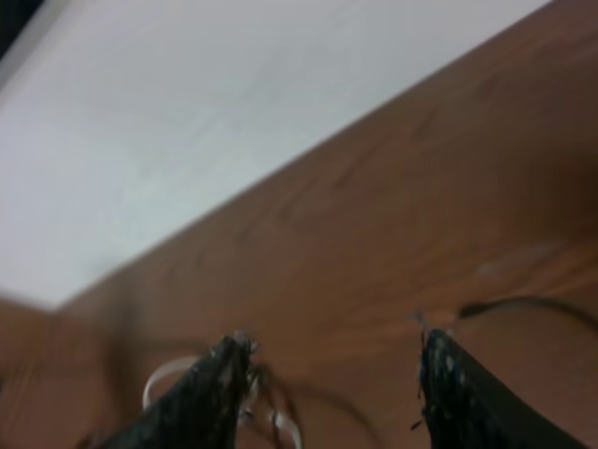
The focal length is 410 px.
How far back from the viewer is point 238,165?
69.4 centimetres

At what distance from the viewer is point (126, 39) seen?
513mm

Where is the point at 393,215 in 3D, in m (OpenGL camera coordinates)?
(0.116, 0.012, -0.491)

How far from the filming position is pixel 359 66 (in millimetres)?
549

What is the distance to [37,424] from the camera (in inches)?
33.71

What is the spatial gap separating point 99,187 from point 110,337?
304 millimetres

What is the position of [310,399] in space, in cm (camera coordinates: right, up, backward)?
(1.4, -19.6, -45.2)

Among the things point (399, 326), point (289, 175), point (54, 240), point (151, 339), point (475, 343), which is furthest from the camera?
point (54, 240)

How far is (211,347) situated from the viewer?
23.80 inches

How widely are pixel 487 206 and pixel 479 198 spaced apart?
1.4cm

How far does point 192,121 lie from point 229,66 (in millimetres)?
114

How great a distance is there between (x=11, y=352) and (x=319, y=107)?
946mm

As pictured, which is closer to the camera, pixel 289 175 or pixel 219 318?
pixel 219 318

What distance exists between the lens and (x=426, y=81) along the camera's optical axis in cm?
55.6

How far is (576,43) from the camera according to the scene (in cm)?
42.7

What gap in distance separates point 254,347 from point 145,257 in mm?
438

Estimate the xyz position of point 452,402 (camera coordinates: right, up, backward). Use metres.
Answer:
(0.031, -0.035, -0.079)

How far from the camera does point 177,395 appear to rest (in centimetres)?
6.5

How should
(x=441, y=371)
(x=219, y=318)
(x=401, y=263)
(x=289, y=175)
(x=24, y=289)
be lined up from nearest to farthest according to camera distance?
1. (x=441, y=371)
2. (x=401, y=263)
3. (x=219, y=318)
4. (x=289, y=175)
5. (x=24, y=289)

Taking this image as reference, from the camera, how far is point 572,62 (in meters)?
0.419

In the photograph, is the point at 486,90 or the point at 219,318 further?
the point at 219,318

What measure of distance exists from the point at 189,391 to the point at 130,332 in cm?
79.0

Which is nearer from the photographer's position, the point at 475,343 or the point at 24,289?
the point at 475,343
